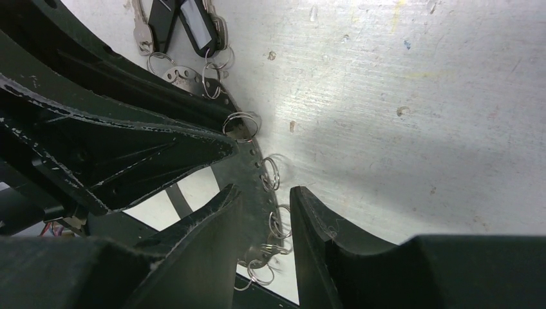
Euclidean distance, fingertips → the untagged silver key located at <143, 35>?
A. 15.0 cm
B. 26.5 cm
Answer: A.
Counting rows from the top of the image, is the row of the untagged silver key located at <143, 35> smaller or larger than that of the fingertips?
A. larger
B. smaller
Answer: B.
